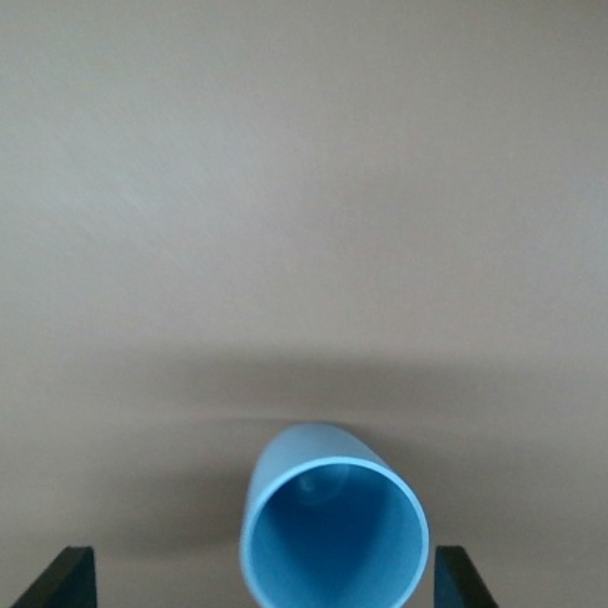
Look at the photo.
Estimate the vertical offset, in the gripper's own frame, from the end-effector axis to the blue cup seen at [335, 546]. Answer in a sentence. The up/down move of the end effector in its own frame that lines it up with the blue cup seen at [335, 546] is 5.8 centimeters down.
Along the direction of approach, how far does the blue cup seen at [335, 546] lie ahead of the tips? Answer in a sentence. The forward distance from the fingertips along the tool axis to the blue cup seen at [335, 546] is 13.3 centimeters.
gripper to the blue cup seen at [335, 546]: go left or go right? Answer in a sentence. The blue cup seen at [335, 546] is positioned to the gripper's right.
